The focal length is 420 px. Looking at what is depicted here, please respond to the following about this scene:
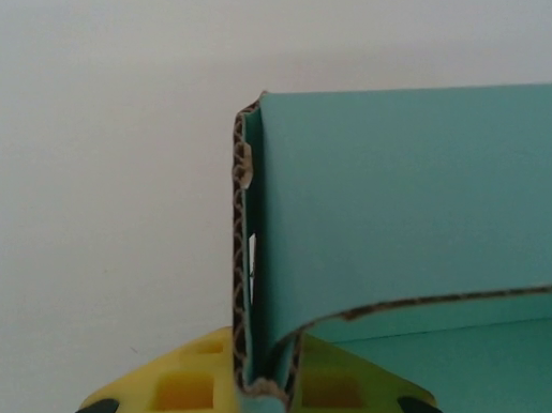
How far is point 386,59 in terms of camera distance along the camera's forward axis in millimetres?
276

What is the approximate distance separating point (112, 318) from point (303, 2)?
0.24m

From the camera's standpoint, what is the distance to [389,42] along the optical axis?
0.28 metres

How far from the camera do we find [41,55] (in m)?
0.26

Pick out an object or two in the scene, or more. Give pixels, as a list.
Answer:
- paper box (431, 204)

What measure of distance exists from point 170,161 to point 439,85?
176 mm

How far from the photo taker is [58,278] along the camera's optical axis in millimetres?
215

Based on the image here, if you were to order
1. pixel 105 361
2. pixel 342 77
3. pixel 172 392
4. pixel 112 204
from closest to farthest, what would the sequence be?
pixel 172 392 → pixel 105 361 → pixel 112 204 → pixel 342 77

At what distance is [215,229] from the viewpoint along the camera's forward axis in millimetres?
229

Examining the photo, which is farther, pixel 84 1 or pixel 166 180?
pixel 84 1

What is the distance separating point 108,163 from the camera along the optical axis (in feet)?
0.78

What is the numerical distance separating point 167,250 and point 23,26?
0.615 feet

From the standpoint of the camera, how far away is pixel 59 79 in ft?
0.84

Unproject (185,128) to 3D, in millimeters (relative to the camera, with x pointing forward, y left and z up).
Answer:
(249, 54, 47)

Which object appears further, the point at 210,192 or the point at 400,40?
the point at 400,40

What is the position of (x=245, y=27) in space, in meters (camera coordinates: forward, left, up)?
(0.278, 0.020, 0.121)

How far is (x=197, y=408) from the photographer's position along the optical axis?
0.241 ft

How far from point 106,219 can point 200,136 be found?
0.07m
